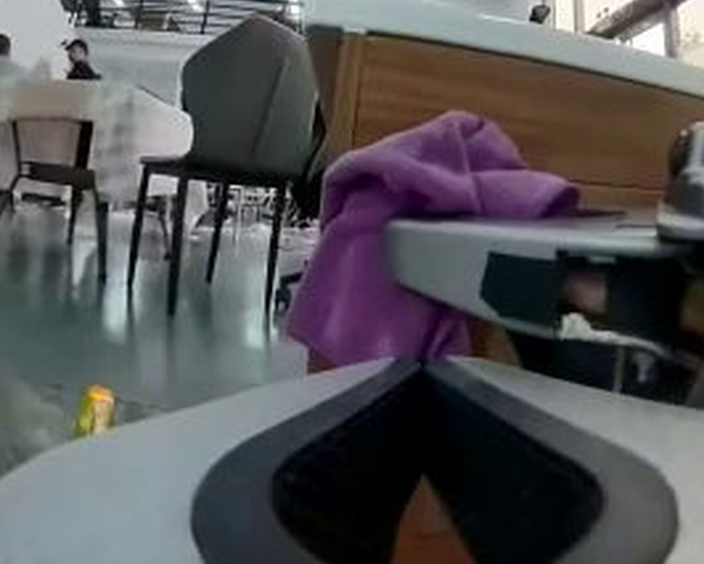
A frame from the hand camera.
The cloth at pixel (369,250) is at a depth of 16.3 cm.
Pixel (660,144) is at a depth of 20.7 cm.
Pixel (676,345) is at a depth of 9.3 cm.
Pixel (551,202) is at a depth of 13.7 cm.
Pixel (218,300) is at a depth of 132.8 cm.
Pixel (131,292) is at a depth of 124.4 cm.
